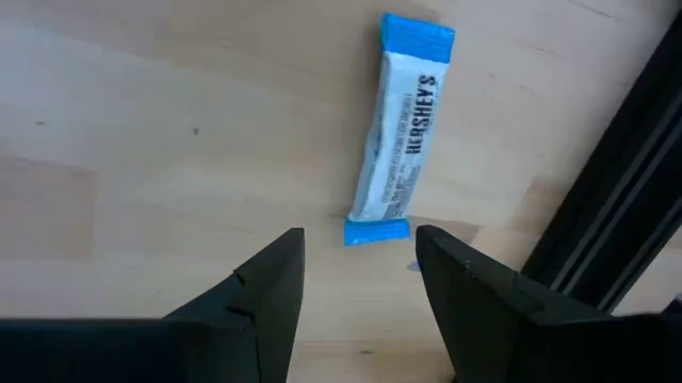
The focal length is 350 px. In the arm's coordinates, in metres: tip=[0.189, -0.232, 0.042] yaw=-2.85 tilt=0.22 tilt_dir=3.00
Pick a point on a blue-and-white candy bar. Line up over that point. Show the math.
Blue-and-white candy bar: pixel (400, 134)
Spot straight below the gripper: (339, 179)
Gap right in the image ~ 0.021 m
Gap up in the image ~ 0.024 m
Image right, in the arm's axes = (cos(yaw), sin(yaw)) = (cos(-2.85), sin(-2.85)) = (-0.958, -0.287)
Image up, in the arm's axes = (-sin(yaw), cos(yaw)) = (0.287, -0.958)
Move = gap right * image right + gap up * image up = 0.021 * (-0.958, -0.287) + 0.024 * (0.287, -0.958) = (-0.013, -0.029) m
New position = tip + move = (0.189, -0.232) + (-0.013, -0.029) = (0.176, -0.261) m
Length of the move = sqrt((-0.013)**2 + (-0.029)**2) = 0.032 m
Already lined up (within 0.02 m)? 0.032 >= 0.02, so no
